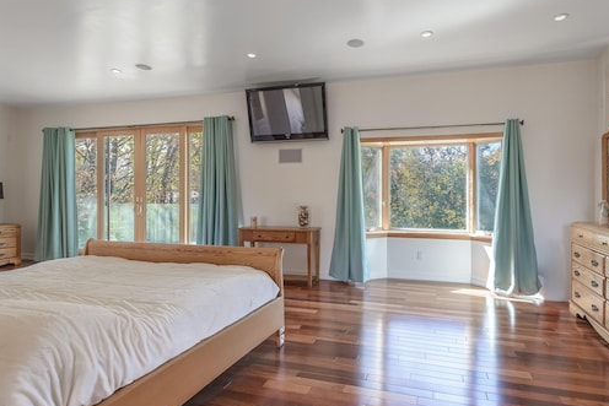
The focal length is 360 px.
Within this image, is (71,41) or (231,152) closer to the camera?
(71,41)

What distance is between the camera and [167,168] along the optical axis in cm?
560

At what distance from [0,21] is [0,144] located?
12.7 ft

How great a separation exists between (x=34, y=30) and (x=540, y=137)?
17.0 feet

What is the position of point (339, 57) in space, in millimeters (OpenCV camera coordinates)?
(387, -1576, 3775)

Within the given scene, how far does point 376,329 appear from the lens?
9.99 ft

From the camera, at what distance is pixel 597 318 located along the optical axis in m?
2.66

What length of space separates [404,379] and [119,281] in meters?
1.91

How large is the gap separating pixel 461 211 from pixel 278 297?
3026mm

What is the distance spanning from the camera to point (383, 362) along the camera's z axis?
8.03ft

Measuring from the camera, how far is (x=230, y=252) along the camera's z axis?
2930mm

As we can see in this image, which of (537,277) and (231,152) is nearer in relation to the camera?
(537,277)

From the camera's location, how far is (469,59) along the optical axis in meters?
3.73

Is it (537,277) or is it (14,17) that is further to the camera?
(537,277)

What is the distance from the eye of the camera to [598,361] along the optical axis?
2344 millimetres

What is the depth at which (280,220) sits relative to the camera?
499 centimetres

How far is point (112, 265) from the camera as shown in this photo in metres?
2.88

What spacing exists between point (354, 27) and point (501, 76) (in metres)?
2.03

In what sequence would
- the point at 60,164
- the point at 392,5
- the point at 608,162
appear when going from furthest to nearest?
the point at 60,164 > the point at 608,162 > the point at 392,5

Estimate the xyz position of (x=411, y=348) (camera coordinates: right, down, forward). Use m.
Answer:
(0.82, 1.10, 2.64)

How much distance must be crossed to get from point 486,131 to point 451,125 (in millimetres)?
411

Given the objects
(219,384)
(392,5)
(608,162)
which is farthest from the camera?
(608,162)

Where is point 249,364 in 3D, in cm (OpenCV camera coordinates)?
(-36, 110, 249)
